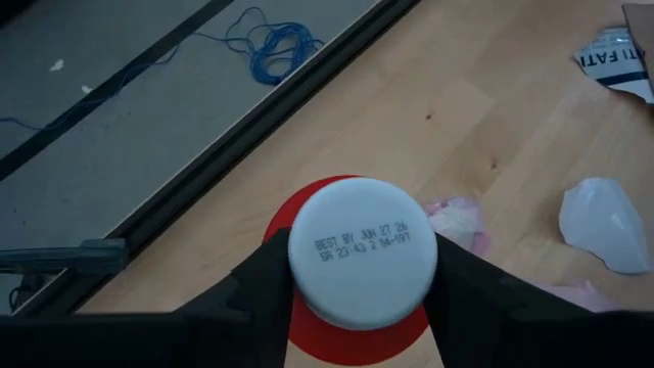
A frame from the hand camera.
Could you estimate how far the white date-stamped cap is from the camera? Roughly is fine. Use a full sentence.
=> The distance between the lens and the white date-stamped cap is 82 mm.
Teleop here, how wide is the white date-stamped cap so I can set the jaws? Roughly is fine. Use a full sentence.
=> The white date-stamped cap is approximately 37 mm in width.
